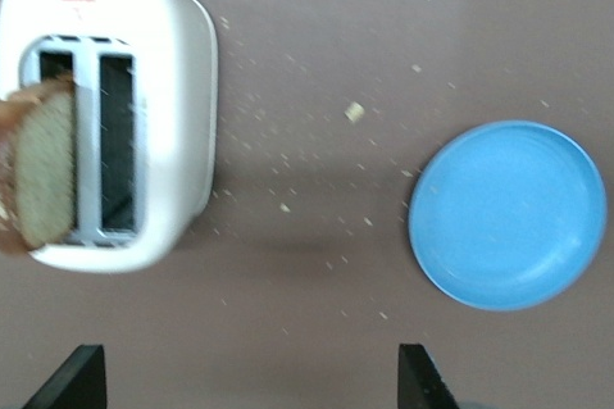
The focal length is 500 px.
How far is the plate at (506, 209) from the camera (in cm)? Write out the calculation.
Real size ≈ 19.8 cm
Opposite edges: (409, 215), (605, 215)
Size in pixels = 605 - 409 = 196 px
Distance from the camera = focal length × real size / size in pixels = 500 × 19.8 / 196 = 50.5 cm
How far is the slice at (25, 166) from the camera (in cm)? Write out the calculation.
Real size ≈ 10.0 cm
Opposite edges: (25, 89), (25, 251)
Size in pixels = 251 - 89 = 162 px
Distance from the camera = focal length × real size / size in pixels = 500 × 10.0 / 162 = 30.9 cm
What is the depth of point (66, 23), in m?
0.33
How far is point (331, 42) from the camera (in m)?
0.49
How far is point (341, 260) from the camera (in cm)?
53.3
